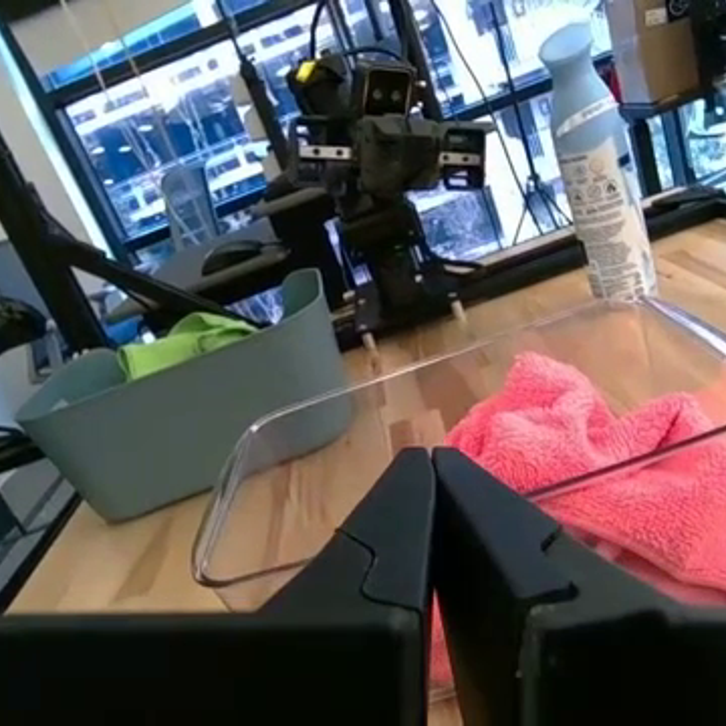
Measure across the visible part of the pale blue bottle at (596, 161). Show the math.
Physical size: about 5.7 cm
Endpoints: (562, 170), (630, 154)
Size in the image = sqrt((630 - 562)^2 + (170 - 154)^2) = 70 px
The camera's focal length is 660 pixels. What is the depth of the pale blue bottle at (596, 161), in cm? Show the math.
Depth = focal length * physical size / size in the image = 660 * 5.7 / 70 = 53.7 cm
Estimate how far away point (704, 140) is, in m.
3.346
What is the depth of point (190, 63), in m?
3.546
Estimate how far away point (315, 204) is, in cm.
117.4
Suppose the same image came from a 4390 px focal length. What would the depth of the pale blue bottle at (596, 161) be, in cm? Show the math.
Depth = focal length * physical size / size in the image = 4390 * 5.7 / 70 = 357.5 cm
